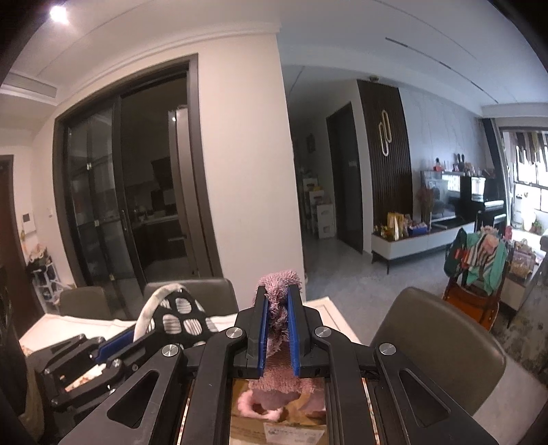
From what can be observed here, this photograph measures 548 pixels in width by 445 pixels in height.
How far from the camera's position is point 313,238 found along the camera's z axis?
11.998ft

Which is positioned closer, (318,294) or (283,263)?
(283,263)

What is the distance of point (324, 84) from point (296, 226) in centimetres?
202.5

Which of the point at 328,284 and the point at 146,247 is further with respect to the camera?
the point at 146,247

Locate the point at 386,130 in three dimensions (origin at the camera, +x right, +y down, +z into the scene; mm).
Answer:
(1298, -1245, 2027)

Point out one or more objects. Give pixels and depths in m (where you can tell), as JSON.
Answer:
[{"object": "mauve fleece cloth", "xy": [279, 308], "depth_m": 0.123}, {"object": "dark glass sliding door", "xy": [127, 191]}]

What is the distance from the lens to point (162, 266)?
2.934m

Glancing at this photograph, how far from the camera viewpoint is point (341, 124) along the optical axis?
2642 mm

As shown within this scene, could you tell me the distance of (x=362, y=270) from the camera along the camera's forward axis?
2.320 m

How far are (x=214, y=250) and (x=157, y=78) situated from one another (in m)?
1.416

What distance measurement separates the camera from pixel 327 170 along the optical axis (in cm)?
345.0

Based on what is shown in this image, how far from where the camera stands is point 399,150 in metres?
2.153

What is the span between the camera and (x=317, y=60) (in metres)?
1.572

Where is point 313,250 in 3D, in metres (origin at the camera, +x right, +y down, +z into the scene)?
(0.548, 0.224, 3.157)

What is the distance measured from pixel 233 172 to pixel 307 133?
3139mm

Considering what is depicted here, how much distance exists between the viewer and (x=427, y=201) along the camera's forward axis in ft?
6.985

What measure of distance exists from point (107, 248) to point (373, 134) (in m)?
2.960

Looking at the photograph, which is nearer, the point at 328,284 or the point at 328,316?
the point at 328,316
